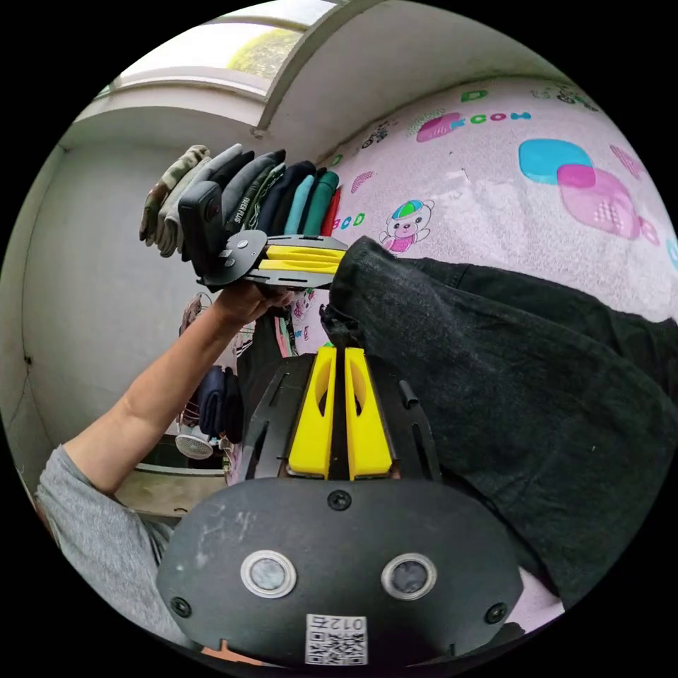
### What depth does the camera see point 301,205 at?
508 millimeters

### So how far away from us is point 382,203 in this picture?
417 millimeters

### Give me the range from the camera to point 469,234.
240 millimeters

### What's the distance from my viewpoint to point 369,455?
61 millimeters

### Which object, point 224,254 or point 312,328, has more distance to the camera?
point 312,328

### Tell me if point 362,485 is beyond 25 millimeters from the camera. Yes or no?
yes

